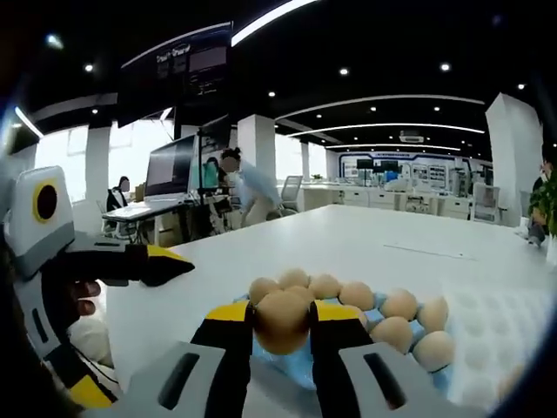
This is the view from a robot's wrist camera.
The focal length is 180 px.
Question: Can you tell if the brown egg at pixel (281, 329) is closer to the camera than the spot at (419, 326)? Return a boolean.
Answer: True

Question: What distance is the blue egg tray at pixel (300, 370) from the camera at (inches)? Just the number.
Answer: 4.3

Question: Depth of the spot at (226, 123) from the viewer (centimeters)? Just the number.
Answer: 155.1

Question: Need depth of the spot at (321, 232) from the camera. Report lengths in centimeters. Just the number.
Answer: 59.5

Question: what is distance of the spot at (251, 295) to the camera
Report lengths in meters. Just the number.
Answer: 0.200

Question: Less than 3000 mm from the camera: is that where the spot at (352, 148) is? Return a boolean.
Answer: False

